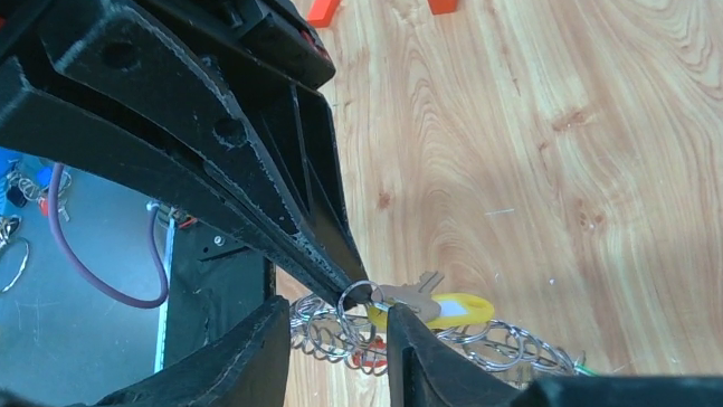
How much do the fingers need to go left or right to get in line with the yellow tag at (467,309)?
Answer: Right 47 millimeters
The yellow tag at (467,309): how far in front of the fingers, along the direction the hand points?
Answer: Approx. 15 millimeters
